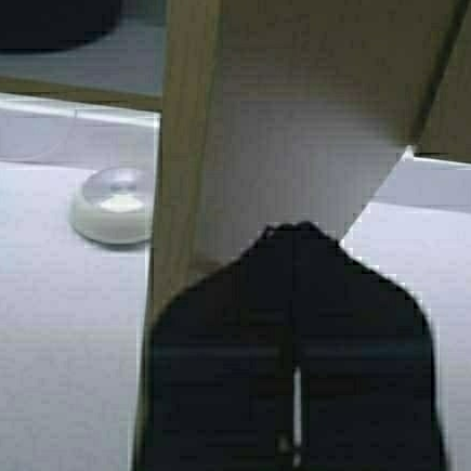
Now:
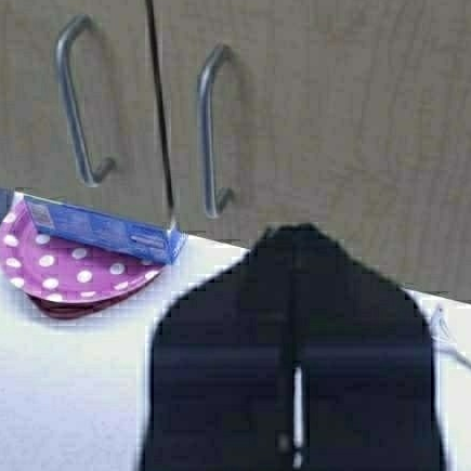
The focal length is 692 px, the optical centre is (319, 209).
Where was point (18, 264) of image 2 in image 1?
out of view
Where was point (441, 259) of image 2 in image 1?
[145, 92]
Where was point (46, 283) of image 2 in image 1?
out of view
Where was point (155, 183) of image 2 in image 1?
out of view
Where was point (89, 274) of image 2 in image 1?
out of view
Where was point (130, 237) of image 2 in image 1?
out of view
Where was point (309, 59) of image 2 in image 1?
out of view
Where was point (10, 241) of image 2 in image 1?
out of view
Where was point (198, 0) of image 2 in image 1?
out of view
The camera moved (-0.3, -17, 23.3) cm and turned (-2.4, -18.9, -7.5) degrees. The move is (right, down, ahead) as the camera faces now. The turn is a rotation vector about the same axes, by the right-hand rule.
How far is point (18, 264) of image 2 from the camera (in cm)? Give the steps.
Same point in image 1: out of view, so can't triangulate
Depth ≈ 76.8 cm
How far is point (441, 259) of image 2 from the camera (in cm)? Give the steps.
Same point in image 1: (145, 92)
Lens distortion: small
Without the rotation = (145, 92) rotated by (2.4, 18.9, 7.5) degrees = (394, 58)
Shift in y = 58 - 259 = -201 px
Pixels from centre = 58 - 209 = -151 px
Depth = (focal length × move down - pixels from centre × move ahead) / shift = (692 × (-17) - (-151) × 23.3) / (-201) = (-11764 - (-3518.3)) / (-201) = -8245.7 / (-201) = 41.0 cm
